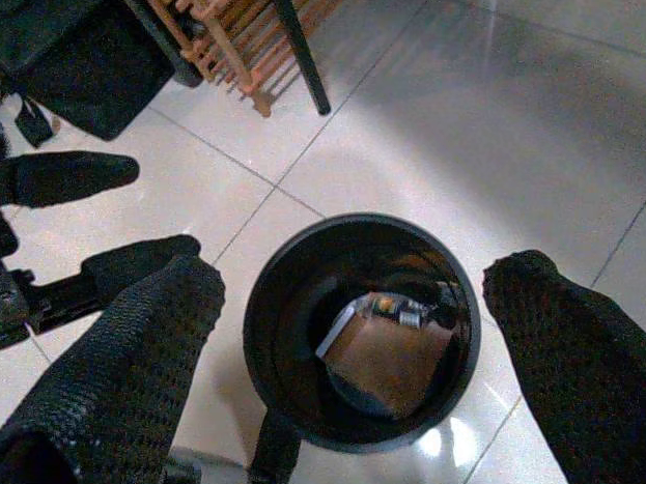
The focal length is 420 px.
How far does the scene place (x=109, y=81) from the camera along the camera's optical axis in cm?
89.0

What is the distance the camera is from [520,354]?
92mm

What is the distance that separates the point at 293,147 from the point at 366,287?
1.096 ft

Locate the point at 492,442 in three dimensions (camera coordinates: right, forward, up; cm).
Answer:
(23.1, 57.5, -27.3)

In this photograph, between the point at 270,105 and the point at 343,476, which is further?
the point at 270,105

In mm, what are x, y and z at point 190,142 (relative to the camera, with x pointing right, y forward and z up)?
(-284, 906, 213)

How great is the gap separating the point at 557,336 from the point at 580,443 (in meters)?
0.018

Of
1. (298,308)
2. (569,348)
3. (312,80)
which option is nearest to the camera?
(569,348)

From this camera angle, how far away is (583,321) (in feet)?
0.233

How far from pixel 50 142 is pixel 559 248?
1119 mm

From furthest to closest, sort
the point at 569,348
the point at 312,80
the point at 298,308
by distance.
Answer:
1. the point at 312,80
2. the point at 298,308
3. the point at 569,348

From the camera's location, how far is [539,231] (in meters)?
0.650

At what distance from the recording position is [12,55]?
2.627 feet

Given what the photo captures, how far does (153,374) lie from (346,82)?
33.72 inches

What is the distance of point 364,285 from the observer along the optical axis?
2.125ft

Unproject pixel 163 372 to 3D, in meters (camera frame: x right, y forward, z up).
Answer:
(-0.028, 0.075, -0.023)

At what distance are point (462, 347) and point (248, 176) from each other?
1.802 ft

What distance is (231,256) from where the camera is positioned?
785mm

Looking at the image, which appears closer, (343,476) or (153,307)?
(153,307)

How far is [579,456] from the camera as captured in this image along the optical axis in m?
0.072

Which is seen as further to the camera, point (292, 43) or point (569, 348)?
point (292, 43)

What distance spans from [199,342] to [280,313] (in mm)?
462

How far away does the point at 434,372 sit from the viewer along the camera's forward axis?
0.584m
